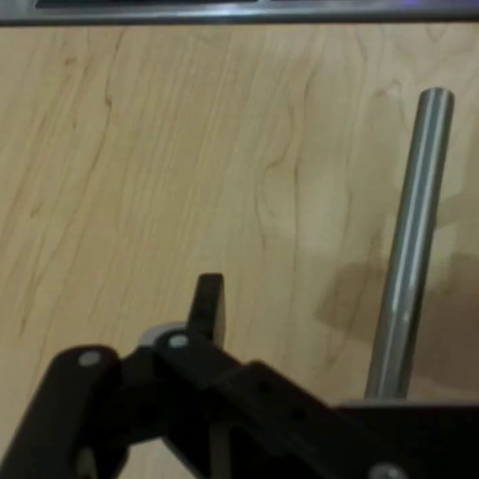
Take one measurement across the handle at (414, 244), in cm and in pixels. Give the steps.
True size ≈ 1.2 cm
Edge pixels: (392, 240), (430, 247)
Size in pixels = √((430 − 392)² + (247 − 240)²) = 39 px
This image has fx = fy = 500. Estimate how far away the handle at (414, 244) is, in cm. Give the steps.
Distance = focal length × true size / size in pixels = 500 × 1.2 / 39 = 15.4 cm
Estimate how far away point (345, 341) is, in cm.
18.7
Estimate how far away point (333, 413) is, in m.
0.085
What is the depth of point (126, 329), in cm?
21.7
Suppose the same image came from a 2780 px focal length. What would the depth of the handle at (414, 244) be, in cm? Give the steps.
Distance = focal length × true size / size in pixels = 2780 × 1.2 / 39 = 85.5 cm
